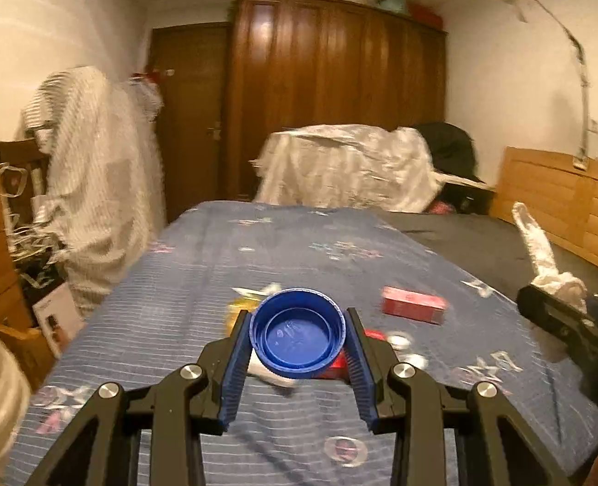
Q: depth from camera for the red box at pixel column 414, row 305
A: 19.7 inches
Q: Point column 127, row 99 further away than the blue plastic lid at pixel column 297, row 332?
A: yes
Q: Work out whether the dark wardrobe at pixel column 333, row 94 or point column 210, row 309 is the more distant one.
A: the dark wardrobe at pixel column 333, row 94
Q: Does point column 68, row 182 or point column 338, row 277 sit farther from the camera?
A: point column 68, row 182
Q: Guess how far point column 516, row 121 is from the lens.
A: 55.4 inches
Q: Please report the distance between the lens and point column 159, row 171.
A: 84.1 inches
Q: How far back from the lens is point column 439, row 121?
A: 87.0 inches
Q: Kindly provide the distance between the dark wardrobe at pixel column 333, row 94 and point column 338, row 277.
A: 72.6 inches
